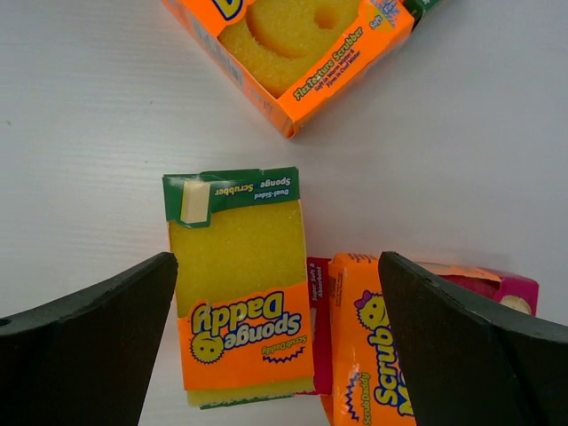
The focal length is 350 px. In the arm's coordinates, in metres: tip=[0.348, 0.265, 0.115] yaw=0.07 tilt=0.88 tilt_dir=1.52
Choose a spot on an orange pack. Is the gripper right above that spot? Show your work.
Orange pack: at (369, 386)
Where the gripper would land: (266, 254)
Error right in the picture ≈ 0.067 m
Error up in the picture ≈ -0.086 m
Picture right, in the arm's axes = (cos(yaw), sin(yaw)) = (cos(0.07), sin(0.07)) = (0.998, 0.070)
Picture up, in the arm's axes = (-sin(yaw), cos(yaw)) = (-0.070, 0.998)
Move = error right × picture right + error up × picture up = 0.067 × (0.998, 0.070) + (-0.086) × (-0.070, 0.998) = (0.073, -0.081) m
Goal = tip + move = (0.348, 0.265) + (0.073, -0.081) = (0.421, 0.184) m
Distance to move = √(0.073² + (-0.081)²) = 0.109 m
Lined up (within 0.02 m)? 0.109 ≥ 0.02, so no
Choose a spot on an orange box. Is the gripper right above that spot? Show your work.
Orange box: at (382, 26)
Where the gripper would land: (266, 254)
Error right in the picture ≈ 0.072 m
Error up in the picture ≈ 0.135 m
Picture right, in the arm's axes = (cos(yaw), sin(yaw)) = (cos(0.07), sin(0.07)) = (0.998, 0.070)
Picture up, in the arm's axes = (-sin(yaw), cos(yaw)) = (-0.070, 0.998)
Move = error right × picture right + error up × picture up = 0.072 × (0.998, 0.070) + 0.135 × (-0.070, 0.998) = (0.062, 0.140) m
Goal = tip + move = (0.348, 0.265) + (0.062, 0.140) = (0.410, 0.405) m
Distance to move = √(0.062² + 0.140²) = 0.153 m
Lined up (within 0.02 m)? 0.153 ≥ 0.02, so no
